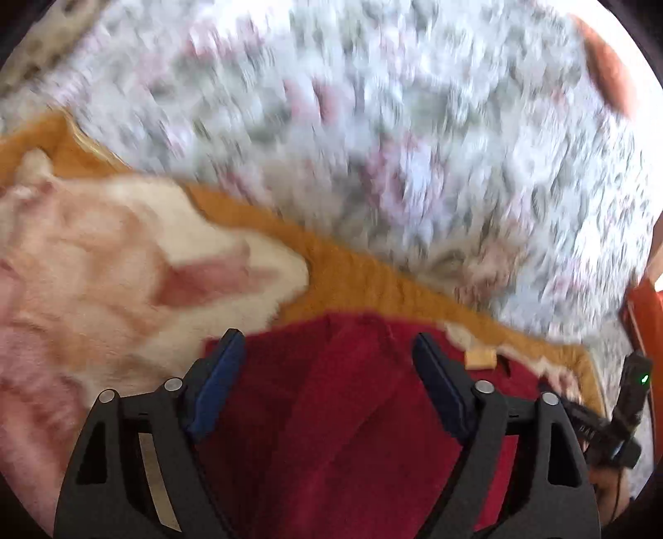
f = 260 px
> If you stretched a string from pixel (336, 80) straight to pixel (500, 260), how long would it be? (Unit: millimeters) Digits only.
262
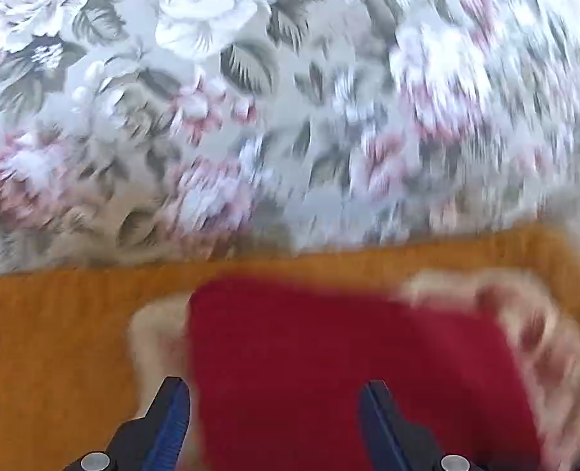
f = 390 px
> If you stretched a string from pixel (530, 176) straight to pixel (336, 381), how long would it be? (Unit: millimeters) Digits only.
347
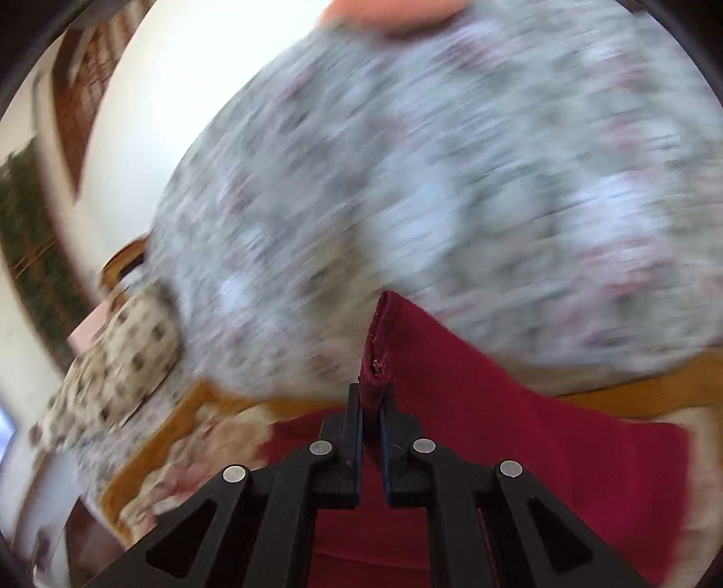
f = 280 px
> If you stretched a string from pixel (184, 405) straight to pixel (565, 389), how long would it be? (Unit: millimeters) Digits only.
735
